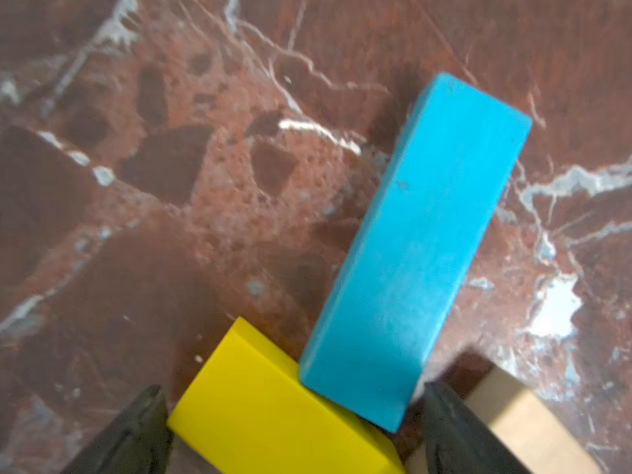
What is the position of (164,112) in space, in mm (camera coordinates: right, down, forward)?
(-49, -38, 102)

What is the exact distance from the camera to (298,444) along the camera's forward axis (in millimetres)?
94

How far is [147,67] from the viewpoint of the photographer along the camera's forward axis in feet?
0.333

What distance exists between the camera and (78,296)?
0.336 ft

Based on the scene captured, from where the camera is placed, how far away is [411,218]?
0.095m

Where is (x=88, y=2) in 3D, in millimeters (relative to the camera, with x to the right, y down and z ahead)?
(-74, -72, 99)

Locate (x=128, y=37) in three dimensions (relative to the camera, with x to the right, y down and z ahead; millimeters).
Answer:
(-61, -61, 101)

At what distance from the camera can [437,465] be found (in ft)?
0.302

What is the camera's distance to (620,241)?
11.4 centimetres

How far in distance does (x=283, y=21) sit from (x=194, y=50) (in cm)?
3.0

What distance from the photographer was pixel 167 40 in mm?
102

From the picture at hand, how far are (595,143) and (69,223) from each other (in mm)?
170

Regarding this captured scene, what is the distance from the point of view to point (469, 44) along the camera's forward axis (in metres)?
0.108

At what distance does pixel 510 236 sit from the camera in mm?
112

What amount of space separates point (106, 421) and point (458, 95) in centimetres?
13.9

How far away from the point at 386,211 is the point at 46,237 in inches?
4.15

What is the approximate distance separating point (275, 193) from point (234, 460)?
0.071 metres

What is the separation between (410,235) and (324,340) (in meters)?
0.036
